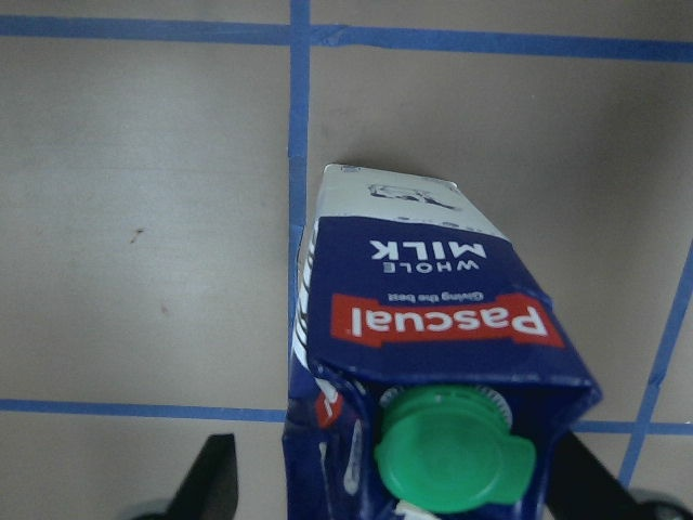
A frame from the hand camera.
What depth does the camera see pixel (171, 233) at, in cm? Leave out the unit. 29.6
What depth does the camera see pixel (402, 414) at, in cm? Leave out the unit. 11.3
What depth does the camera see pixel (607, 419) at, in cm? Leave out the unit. 34.4
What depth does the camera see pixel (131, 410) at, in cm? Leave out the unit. 34.3
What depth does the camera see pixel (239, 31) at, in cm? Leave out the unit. 25.5
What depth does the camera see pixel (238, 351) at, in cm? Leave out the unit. 32.6
